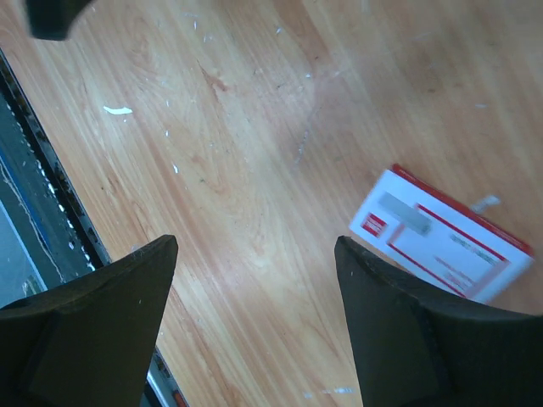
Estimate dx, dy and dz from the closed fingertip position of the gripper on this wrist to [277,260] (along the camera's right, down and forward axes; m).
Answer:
(0.012, 0.019, 0.068)

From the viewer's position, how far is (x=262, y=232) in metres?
0.22

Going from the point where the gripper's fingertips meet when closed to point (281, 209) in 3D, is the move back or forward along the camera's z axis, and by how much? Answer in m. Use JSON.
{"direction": "forward", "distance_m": 0.056}

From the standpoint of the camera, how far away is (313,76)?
0.567ft

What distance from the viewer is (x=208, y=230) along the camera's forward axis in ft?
0.79

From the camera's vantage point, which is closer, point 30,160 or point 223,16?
point 223,16

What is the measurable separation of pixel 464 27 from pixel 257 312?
0.20 metres

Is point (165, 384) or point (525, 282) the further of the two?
point (165, 384)

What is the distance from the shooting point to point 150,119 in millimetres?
242

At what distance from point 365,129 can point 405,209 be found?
0.147 ft

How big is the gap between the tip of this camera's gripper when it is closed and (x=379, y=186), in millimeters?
65

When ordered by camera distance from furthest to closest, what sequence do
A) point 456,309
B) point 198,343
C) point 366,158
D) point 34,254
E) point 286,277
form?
point 34,254 > point 198,343 > point 286,277 > point 366,158 > point 456,309

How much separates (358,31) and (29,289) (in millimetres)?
501

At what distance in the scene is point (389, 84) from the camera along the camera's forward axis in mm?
156

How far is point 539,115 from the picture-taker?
0.13 metres

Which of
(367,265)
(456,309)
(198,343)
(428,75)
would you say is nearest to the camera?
(456,309)

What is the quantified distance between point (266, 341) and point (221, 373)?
0.07 m

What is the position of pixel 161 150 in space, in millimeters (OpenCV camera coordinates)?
(-80, -38, 245)

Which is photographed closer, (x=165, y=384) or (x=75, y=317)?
(x=75, y=317)

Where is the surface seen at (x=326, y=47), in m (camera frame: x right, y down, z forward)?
(0.029, -0.077, 0.166)

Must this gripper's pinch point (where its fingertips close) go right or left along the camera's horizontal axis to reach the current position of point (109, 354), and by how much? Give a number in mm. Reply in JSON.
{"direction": "left", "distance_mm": 37}

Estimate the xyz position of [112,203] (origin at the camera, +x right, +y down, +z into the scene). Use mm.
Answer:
(-141, 2, 295)

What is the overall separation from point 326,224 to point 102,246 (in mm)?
243

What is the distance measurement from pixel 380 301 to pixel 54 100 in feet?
1.08

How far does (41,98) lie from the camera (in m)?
0.31

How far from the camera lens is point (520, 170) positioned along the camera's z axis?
139 millimetres

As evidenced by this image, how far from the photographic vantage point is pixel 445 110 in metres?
0.15
